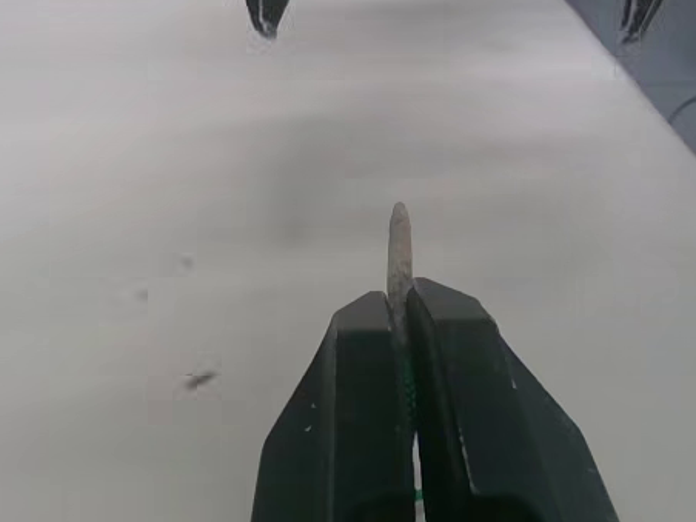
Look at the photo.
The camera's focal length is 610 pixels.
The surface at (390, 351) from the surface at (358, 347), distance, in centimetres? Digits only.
0.4
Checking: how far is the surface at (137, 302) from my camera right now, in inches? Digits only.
6.8
